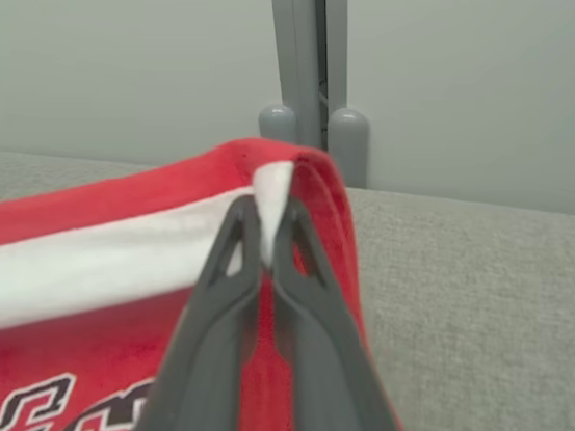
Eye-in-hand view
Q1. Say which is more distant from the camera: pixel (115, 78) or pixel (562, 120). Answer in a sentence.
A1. Looking at pixel (115, 78) and pixel (562, 120), the one further back is pixel (115, 78).

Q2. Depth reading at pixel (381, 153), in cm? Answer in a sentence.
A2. The camera sees pixel (381, 153) at a depth of 49.8cm.

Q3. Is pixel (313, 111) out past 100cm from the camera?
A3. No.

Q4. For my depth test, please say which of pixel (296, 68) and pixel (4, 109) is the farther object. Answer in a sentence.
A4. Between pixel (296, 68) and pixel (4, 109), the one lying at greater depth is pixel (4, 109).

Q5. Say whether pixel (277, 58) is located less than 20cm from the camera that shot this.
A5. No.

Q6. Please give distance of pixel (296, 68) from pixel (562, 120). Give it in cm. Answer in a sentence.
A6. The distance from pixel (296, 68) to pixel (562, 120) is 23.0cm.

